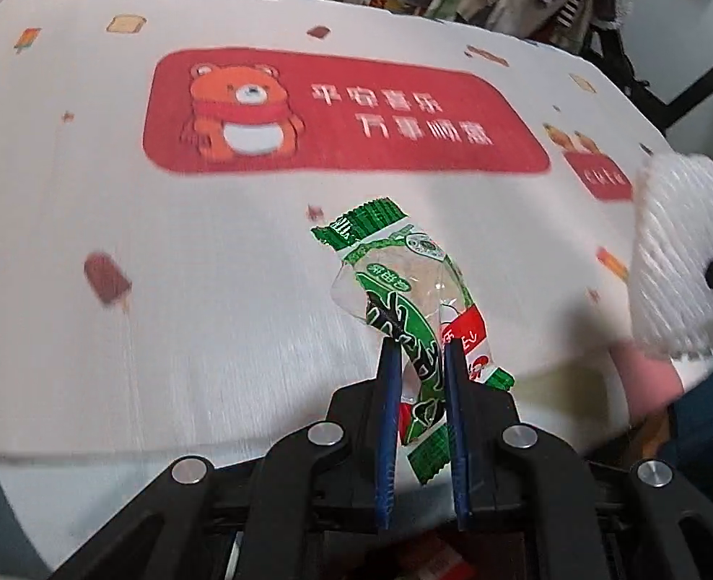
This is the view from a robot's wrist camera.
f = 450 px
quick q: pixel 470,90 farther from cam than pixel 501,6?
A) Yes
B) No
-> B) No
Work out how far pixel 193,346 is from pixel 501,6.
A) 86.4 centimetres
B) 56.2 centimetres
C) 204.0 centimetres
D) 132.7 centimetres
-> A) 86.4 centimetres
Need depth of pixel 250,318 from the camera.
A) 14.9 centimetres
B) 24.1 centimetres
-> B) 24.1 centimetres
What is the distance between pixel 250,318 and pixel 685,20, measured point to point?
A) 373.6 centimetres
B) 246.0 centimetres
C) 162.0 centimetres
-> C) 162.0 centimetres
